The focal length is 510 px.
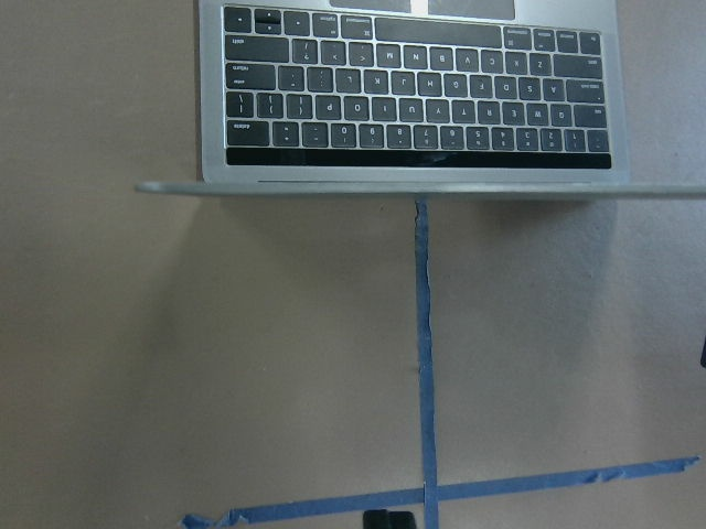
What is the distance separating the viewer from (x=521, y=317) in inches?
14.42

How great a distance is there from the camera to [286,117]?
0.335 metres

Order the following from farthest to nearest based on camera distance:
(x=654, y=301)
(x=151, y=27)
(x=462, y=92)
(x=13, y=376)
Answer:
1. (x=654, y=301)
2. (x=462, y=92)
3. (x=151, y=27)
4. (x=13, y=376)

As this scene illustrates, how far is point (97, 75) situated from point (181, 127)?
0.059 metres

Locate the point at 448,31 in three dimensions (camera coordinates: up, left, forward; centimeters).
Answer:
(16.6, -6.7, 36.0)

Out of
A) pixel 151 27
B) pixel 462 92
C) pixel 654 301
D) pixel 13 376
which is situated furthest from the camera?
pixel 654 301

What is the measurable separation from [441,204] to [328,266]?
0.301ft

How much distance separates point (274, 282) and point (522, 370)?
7.28 inches

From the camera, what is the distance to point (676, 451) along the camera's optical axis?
1.257ft

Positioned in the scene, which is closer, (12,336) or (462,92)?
(12,336)

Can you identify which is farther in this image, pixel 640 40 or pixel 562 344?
pixel 640 40

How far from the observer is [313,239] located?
341mm

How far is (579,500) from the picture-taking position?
0.365m

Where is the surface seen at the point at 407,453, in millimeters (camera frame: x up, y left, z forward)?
(-124, -36, 343)

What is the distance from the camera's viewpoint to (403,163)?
347 millimetres

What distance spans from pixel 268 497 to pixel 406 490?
0.091 meters

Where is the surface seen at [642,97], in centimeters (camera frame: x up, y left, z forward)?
(13.3, -22.5, 39.9)

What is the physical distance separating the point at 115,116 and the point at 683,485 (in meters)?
0.478

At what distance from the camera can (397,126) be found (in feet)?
1.142

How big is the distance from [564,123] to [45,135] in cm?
34.8

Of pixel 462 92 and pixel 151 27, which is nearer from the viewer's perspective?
pixel 151 27

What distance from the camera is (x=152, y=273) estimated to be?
12.59 inches

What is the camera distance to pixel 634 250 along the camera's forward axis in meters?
0.388
